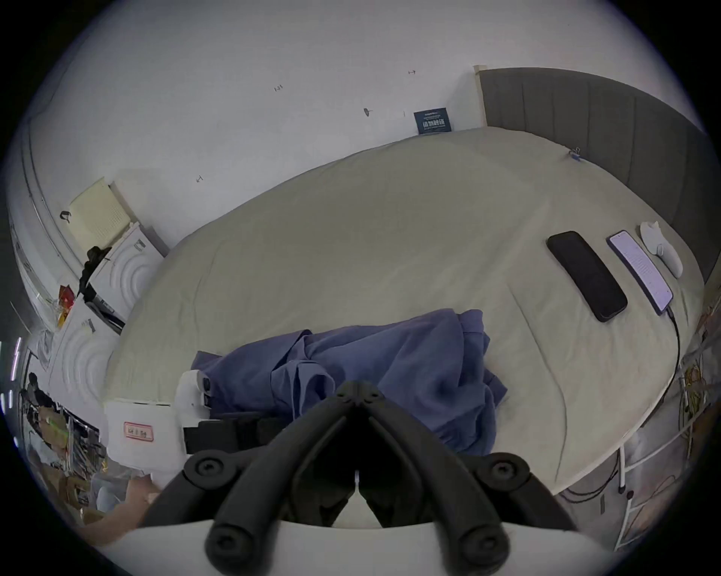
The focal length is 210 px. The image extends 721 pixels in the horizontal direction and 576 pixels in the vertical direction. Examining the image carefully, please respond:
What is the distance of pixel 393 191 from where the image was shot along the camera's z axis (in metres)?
0.449

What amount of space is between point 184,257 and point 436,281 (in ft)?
3.485

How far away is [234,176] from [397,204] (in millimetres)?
1026

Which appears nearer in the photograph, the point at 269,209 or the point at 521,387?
the point at 521,387

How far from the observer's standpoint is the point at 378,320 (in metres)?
0.251

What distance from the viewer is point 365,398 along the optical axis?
8.3 centimetres

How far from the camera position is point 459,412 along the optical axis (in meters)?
0.119

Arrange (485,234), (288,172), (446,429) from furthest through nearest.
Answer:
(288,172) > (485,234) > (446,429)

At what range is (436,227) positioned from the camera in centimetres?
32.3

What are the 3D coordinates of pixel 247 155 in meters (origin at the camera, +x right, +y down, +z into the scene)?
(-0.583, -0.687, 0.861)

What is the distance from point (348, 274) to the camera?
0.317m

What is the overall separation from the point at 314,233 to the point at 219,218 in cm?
96.6

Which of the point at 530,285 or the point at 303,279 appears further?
the point at 303,279

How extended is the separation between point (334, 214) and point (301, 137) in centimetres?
72.0

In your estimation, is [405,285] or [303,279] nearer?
[405,285]

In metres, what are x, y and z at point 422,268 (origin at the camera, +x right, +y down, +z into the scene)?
(0.083, -0.027, 0.279)

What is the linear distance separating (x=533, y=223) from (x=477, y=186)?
0.151 meters

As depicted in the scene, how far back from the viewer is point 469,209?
326 millimetres

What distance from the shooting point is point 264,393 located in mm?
170

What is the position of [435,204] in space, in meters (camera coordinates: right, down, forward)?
(0.139, -0.158, 0.366)

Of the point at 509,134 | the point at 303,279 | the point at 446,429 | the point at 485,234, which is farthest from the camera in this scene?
the point at 509,134

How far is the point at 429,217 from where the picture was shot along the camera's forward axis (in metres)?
0.344

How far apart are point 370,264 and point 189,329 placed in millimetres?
416
